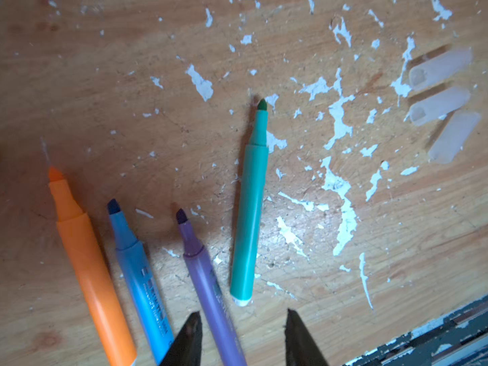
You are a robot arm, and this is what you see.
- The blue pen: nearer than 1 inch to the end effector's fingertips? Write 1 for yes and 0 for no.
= 0
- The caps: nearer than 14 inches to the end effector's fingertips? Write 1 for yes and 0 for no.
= 1
